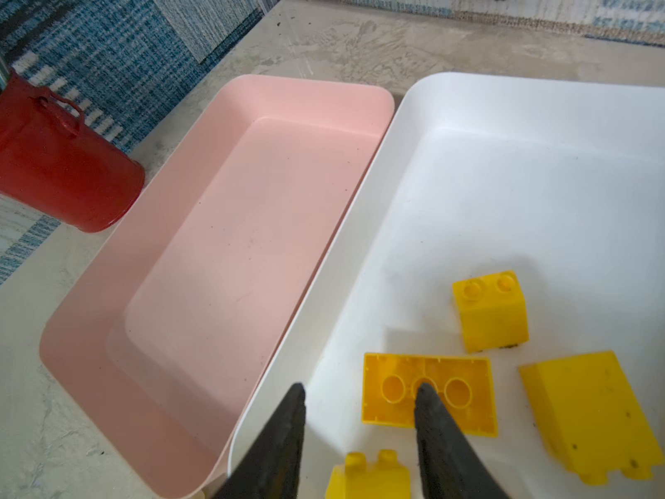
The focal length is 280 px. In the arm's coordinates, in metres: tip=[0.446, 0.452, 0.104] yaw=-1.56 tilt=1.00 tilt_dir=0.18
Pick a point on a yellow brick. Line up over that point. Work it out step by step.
Yellow brick: pixel (368, 475)
Going straight down, the gripper lands at: (385, 409)
Gap right in the image ≈ -0.008 m
Gap up in the image ≈ -0.024 m
Image right, in the arm's axes = (cos(yaw), sin(yaw)) = (cos(-1.56), sin(-1.56)) = (0.011, -1.000)
Image up, in the arm's axes = (-sin(yaw), cos(yaw)) = (1.000, 0.011)
Move = gap right * image right + gap up * image up = -0.008 * (0.011, -1.000) + (-0.024) * (1.000, 0.011) = (-0.024, 0.008) m
New position = tip + move = (0.446, 0.452) + (-0.024, 0.008) = (0.422, 0.460) m
Distance to move = sqrt((-0.024)^2 + 0.008^2) = 0.025 m
Lined up before moving (within 0.02 m)? 0.025 >= 0.02, so no
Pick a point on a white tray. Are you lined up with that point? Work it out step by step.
White tray: pixel (571, 194)
Going straight down, the gripper lands at: (385, 409)
Gap right in the image ≈ 0.126 m
Gap up in the image ≈ 0.115 m
Image right, in the arm's axes = (cos(yaw), sin(yaw)) = (cos(-1.56), sin(-1.56)) = (0.011, -1.000)
Image up, in the arm's axes = (-sin(yaw), cos(yaw)) = (1.000, 0.011)
Move = gap right * image right + gap up * image up = 0.126 * (0.011, -1.000) + 0.115 * (1.000, 0.011) = (0.116, -0.125) m
New position = tip + move = (0.446, 0.452) + (0.116, -0.125) = (0.562, 0.327) m
Distance to move = sqrt(0.116^2 + (-0.125)^2) = 0.171 m
Lined up (within 0.02 m)? 0.171 >= 0.02, so no
